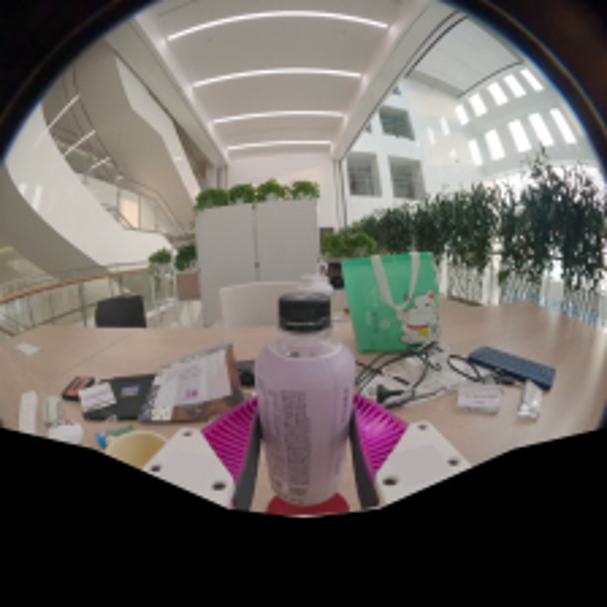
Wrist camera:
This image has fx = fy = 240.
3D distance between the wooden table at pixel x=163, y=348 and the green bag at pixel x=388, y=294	72 cm
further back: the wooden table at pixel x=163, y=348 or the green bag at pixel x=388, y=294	The wooden table
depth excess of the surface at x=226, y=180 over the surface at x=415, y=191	120 cm
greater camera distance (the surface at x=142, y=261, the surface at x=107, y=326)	The surface at x=142, y=261
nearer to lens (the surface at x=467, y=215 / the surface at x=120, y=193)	The surface at x=467, y=215
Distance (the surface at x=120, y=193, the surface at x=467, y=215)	629 cm
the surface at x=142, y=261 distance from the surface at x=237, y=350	488 cm
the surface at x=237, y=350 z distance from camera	67 cm
